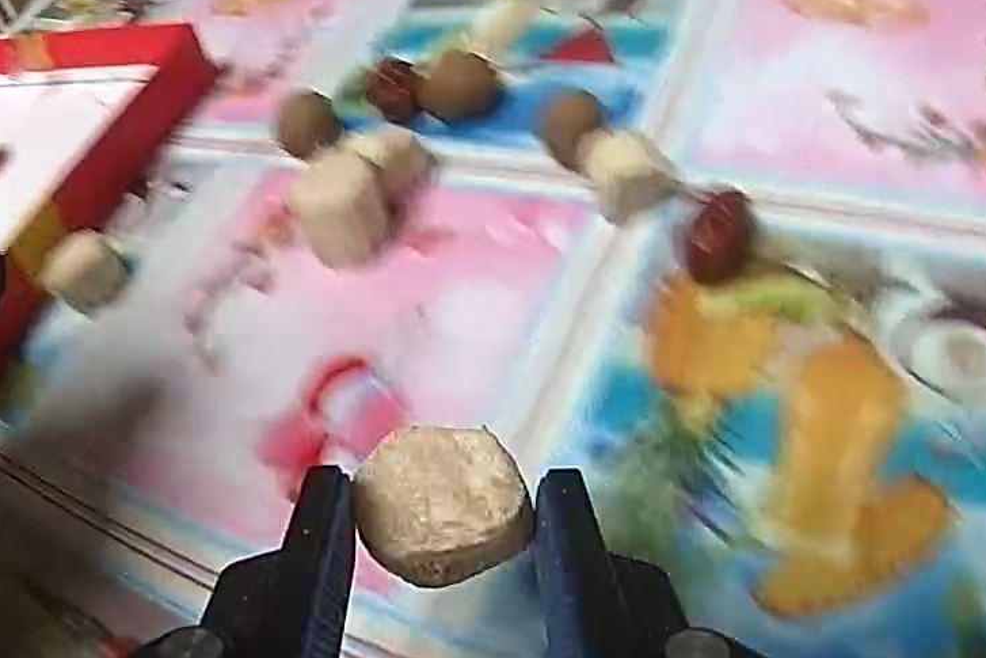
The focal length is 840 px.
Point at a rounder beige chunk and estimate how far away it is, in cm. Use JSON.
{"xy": [444, 505], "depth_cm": 11.4}
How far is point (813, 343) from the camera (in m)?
0.181
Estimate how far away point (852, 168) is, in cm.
21.3
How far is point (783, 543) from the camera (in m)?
0.151
